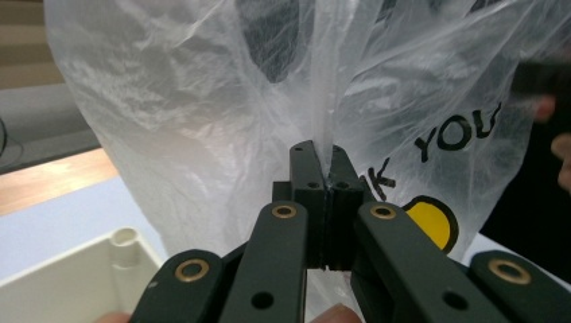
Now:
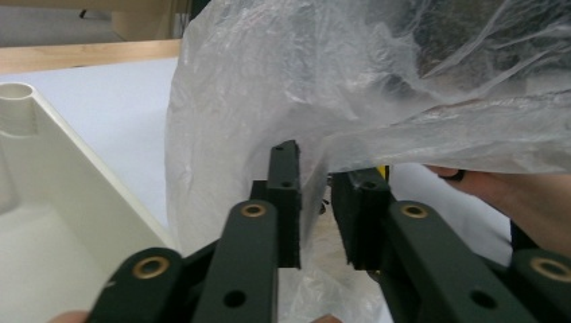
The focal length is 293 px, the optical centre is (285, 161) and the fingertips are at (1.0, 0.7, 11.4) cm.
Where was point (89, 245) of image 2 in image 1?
out of view
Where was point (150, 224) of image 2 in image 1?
out of view
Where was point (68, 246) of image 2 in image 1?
out of view
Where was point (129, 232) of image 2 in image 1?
out of view
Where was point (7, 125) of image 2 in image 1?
[120, 262]
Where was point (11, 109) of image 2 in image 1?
[123, 251]
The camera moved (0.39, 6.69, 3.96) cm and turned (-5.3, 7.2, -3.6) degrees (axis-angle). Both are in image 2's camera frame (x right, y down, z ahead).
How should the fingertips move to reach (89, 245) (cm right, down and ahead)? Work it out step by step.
Match in image 1: out of view, so can't triangulate
Depth by eye ≈ 17.7 cm
Right of the camera ≈ -12.0 cm
Down from the camera ≈ 5.1 cm
From the fingertips = (right, down, depth) - fingertips = (-12.0, 5.1, 17.7) - (1.0, 0.7, 11.4) = (-13.0, 4.4, 6.3) cm
If I closed now, would that point be between the fingertips? no
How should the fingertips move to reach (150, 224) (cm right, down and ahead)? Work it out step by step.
Match in image 1: out of view, so can't triangulate
Depth by eye ≈ 12.5 cm
Right of the camera = (x - centre x) * depth / focal length = (150 - 285) * 12.5 / 293 = -5.8 cm
Down from the camera = (y - centre y) * depth / focal length = (224 - 161) * 12.5 / 293 = 2.7 cm
From the fingertips = (right, down, depth) - fingertips = (-5.8, 2.7, 12.5) - (1.0, 0.7, 11.4) = (-6.8, 2.0, 1.1) cm
If I closed now, would that point be between the fingertips? no
